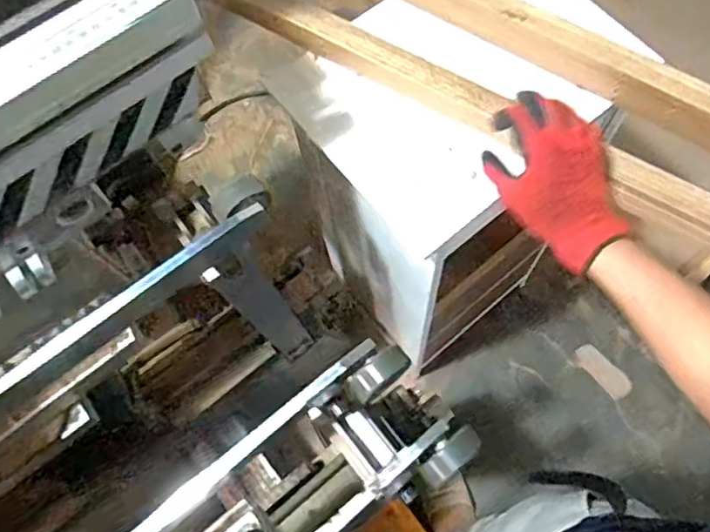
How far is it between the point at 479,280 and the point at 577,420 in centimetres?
39.2

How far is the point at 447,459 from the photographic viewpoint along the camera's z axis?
54.5 cm

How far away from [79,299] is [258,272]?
30.9cm

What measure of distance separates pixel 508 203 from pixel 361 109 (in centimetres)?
23.3

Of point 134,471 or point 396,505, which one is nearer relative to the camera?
point 134,471

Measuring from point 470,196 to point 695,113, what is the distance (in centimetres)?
26.0

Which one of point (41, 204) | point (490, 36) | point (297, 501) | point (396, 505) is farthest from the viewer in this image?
point (396, 505)

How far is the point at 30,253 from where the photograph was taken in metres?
0.618

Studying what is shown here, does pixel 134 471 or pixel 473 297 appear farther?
pixel 473 297

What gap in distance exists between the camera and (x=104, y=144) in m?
0.520

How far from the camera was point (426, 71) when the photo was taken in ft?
2.257

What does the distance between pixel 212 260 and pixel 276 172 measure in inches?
30.39

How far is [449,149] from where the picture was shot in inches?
27.66

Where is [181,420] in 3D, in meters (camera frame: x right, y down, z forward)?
(-0.277, 0.247, 1.068)

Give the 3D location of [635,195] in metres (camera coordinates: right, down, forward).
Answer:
(0.296, -0.074, 0.636)

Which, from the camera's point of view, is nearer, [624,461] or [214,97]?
[624,461]

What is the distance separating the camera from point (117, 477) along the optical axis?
1.085 meters

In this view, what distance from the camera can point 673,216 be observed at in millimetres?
625

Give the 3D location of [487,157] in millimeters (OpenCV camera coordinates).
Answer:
(135, -111, 621)

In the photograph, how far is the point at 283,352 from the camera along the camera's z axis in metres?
1.067

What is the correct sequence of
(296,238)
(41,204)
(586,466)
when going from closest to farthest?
(41,204)
(586,466)
(296,238)

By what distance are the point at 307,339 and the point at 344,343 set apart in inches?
8.21

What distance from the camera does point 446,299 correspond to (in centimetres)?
135.1
